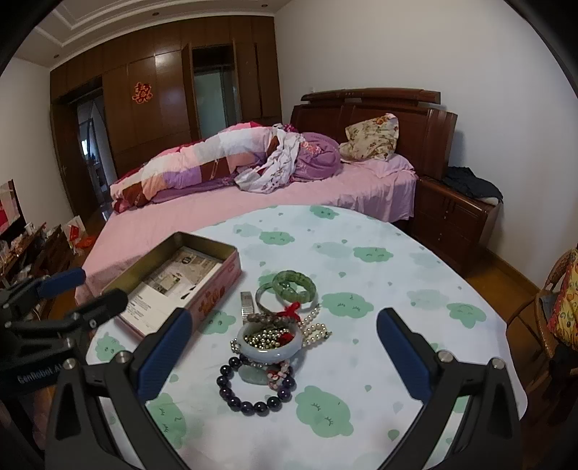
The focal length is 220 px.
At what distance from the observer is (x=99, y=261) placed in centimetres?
68.0

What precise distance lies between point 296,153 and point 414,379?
122.0cm

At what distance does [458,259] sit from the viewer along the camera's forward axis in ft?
3.30

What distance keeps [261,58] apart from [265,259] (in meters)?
3.55

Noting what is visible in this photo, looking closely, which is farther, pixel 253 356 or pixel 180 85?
pixel 180 85

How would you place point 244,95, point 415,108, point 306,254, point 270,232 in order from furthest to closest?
point 244,95, point 415,108, point 270,232, point 306,254

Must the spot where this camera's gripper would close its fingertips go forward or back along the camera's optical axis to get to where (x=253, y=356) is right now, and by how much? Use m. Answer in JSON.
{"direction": "forward", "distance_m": 0.070}

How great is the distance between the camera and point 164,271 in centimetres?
35.6

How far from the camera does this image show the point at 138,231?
85.2 cm

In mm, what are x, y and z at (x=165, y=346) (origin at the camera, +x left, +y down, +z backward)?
(48, 41, -76)

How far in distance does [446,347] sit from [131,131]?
349.2cm

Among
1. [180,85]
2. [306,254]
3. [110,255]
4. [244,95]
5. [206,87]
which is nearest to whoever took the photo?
[306,254]

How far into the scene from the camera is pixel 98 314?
95 millimetres

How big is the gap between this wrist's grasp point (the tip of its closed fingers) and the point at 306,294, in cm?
16.7

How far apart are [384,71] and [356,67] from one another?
1.158 ft

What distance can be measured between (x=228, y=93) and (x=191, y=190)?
2.94 meters

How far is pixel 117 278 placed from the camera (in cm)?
27.6

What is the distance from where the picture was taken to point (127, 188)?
3.459ft

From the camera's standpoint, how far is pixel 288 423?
161 millimetres

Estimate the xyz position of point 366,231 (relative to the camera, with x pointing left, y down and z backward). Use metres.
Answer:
(-0.165, -0.030, -0.412)

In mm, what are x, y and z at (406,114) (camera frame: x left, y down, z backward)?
(-877, -928, -1164)

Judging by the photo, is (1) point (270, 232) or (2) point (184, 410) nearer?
(2) point (184, 410)

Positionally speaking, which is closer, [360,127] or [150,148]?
[360,127]

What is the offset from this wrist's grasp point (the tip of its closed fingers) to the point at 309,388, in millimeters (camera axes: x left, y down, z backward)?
(-27, 108, -62)

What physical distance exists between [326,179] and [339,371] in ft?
3.61

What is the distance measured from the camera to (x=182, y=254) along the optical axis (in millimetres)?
393

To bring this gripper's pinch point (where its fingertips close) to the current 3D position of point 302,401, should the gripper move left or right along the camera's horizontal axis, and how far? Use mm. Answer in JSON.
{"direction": "right", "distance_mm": 19}
